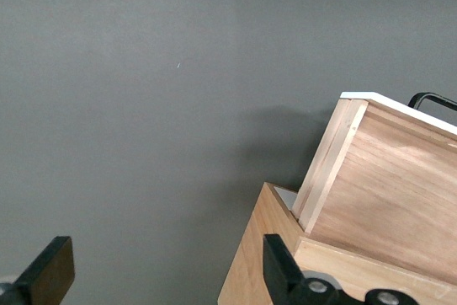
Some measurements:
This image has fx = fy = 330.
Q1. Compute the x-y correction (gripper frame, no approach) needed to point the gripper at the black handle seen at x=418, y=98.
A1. Right: 30.4 cm / up: 8.5 cm

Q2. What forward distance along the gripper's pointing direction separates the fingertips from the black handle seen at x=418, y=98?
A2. 26.0 cm

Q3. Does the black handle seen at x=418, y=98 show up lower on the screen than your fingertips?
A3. No

